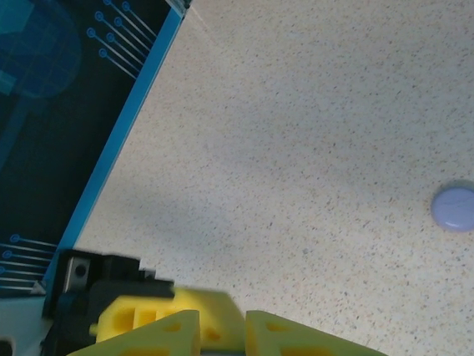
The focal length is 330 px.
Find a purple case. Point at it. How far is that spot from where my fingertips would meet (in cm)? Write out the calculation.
Where the fingertips would meet: at (222, 325), depth ≈ 9.3 cm
Purple case: at (457, 206), depth ≈ 34.3 cm
Ahead = object depth - fingertip depth = 34.3 - 9.3 = 25.0 cm
Right of the fingertips ≈ 25.4 cm
Down from the fingertips ≈ -3.2 cm
Distance = √(ahead² + right² + down²) = √(25.0² + 25.4² + (-3.2)²) = 35.8 cm
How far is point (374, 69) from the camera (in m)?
0.454
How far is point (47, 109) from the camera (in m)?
0.640
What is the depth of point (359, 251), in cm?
40.2
